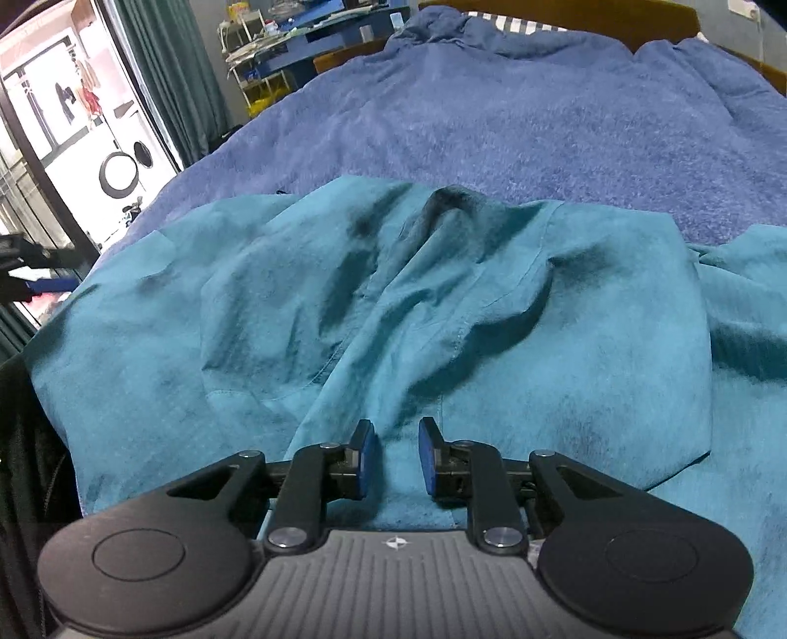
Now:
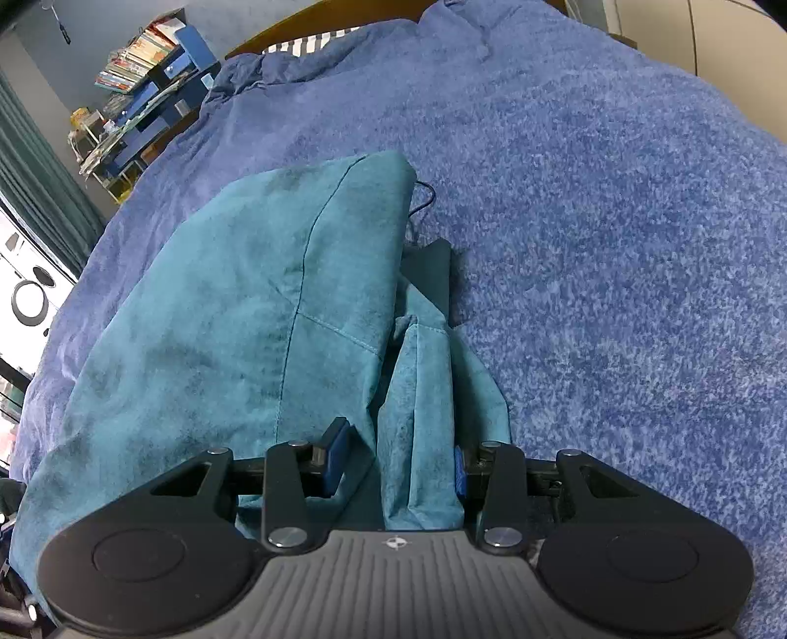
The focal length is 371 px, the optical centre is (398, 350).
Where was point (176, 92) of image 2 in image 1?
[360, 18]
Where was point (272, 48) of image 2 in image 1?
[473, 13]
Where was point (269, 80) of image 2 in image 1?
[471, 42]
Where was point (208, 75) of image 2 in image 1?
[398, 14]
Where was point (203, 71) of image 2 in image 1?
[394, 9]
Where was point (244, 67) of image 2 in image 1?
[447, 19]
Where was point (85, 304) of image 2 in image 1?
[210, 176]
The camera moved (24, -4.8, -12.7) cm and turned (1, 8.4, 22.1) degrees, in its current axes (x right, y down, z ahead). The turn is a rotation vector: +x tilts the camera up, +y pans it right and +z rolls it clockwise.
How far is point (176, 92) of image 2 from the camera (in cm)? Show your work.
Same point in image 1: (360, 18)
Lens distortion: too large to triangulate
Depth by eye ≈ 146.7 cm
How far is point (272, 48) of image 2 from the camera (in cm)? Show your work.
Same point in image 1: (473, 13)
Lens distortion: too large to triangulate
Depth by eye ≈ 156.4 cm
